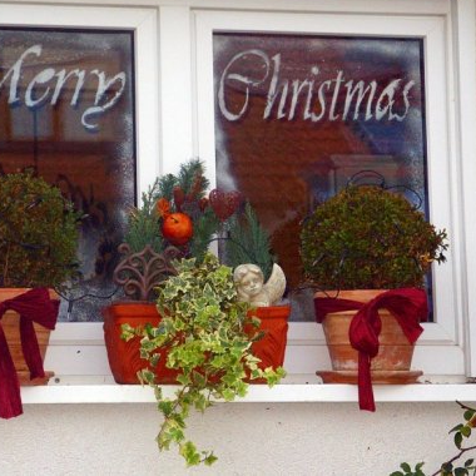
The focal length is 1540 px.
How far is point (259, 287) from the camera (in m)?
4.250
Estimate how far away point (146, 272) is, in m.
4.258
